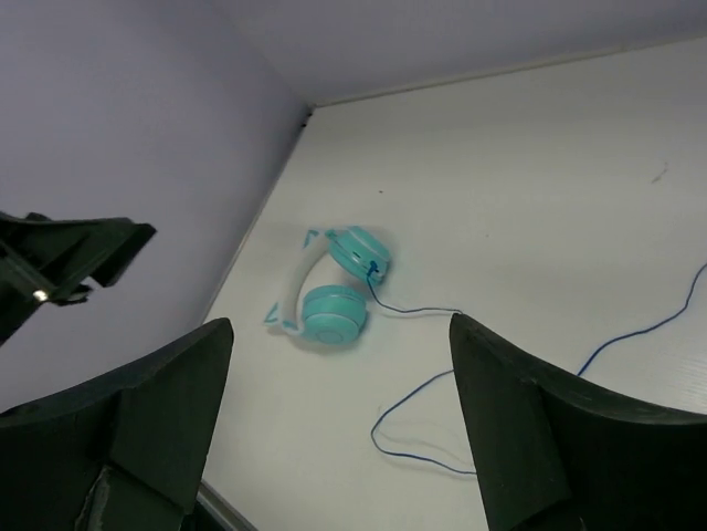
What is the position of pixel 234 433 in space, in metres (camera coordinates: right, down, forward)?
(-0.172, 0.234, 0.619)

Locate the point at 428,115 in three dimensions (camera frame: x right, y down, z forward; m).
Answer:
(0.116, -0.245, 0.697)

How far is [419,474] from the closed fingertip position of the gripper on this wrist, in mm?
353

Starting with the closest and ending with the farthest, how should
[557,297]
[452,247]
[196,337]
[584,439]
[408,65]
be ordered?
[584,439]
[196,337]
[557,297]
[452,247]
[408,65]

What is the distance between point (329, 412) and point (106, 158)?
54.3 cm

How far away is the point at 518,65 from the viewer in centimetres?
63.0

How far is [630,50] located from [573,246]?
10.86 inches

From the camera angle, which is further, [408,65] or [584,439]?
[408,65]

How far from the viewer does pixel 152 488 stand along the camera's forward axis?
0.090 m

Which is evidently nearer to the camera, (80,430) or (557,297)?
(80,430)

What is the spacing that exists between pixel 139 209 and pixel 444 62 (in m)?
0.568

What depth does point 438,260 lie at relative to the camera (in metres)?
0.552

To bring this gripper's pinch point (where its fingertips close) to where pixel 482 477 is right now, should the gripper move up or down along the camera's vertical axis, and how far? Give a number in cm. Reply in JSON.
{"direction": "down", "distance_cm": 3.5}

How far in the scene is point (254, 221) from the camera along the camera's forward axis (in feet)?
2.843

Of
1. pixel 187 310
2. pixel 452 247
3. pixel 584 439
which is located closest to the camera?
pixel 584 439

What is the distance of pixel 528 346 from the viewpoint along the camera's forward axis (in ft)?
1.428

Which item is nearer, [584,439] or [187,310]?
[584,439]

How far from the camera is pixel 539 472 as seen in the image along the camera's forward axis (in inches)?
3.03

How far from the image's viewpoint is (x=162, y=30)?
73.2 centimetres

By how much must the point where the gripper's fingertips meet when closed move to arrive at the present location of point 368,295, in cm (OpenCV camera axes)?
(2.2, 1.7, 44.3)

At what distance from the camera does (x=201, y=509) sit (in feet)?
1.876

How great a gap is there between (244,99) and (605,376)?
0.776 m

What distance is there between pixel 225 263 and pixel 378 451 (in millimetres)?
542

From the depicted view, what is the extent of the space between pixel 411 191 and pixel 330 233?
5.36 inches

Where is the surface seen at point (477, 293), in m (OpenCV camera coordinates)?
(0.139, 0.028, 0.496)

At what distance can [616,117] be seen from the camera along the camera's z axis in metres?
0.496

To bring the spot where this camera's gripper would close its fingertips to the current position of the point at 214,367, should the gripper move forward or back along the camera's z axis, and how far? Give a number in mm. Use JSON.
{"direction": "back", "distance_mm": 20}
